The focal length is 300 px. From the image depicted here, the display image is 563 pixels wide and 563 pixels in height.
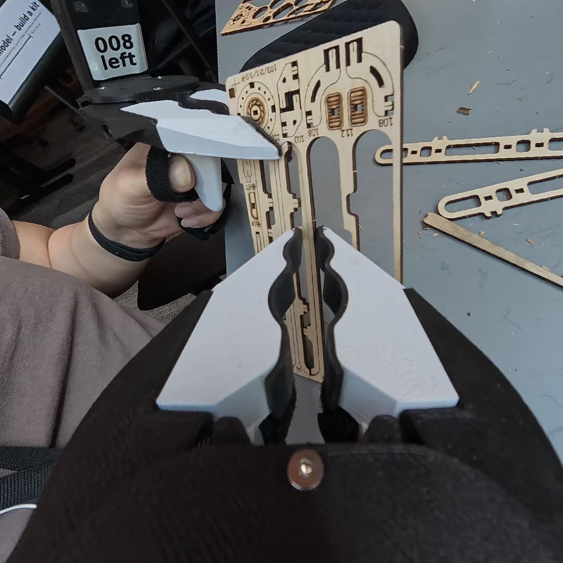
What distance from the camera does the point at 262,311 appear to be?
0.294 feet

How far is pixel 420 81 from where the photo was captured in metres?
0.23

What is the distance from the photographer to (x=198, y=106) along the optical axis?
0.18m

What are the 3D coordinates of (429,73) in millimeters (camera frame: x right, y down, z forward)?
(122, -169, 225)

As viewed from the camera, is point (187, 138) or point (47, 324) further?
point (47, 324)

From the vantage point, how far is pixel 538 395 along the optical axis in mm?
134

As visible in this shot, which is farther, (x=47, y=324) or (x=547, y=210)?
(x=47, y=324)

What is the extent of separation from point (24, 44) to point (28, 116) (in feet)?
10.85

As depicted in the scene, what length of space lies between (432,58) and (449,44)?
0.02 m

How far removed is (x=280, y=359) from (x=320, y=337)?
0.09 metres

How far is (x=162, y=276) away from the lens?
0.45m

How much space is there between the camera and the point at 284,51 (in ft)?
0.97

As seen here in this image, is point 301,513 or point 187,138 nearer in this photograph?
point 301,513

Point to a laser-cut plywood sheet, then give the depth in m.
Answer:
(341, 126), 0.116 m

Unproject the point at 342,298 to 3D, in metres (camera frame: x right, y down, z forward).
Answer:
(0.019, 0.005, 0.092)

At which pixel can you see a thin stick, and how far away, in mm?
[510,256], 154 mm

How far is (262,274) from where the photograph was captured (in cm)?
10.4

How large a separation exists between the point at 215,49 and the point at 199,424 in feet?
3.21

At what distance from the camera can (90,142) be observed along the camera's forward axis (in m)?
2.33
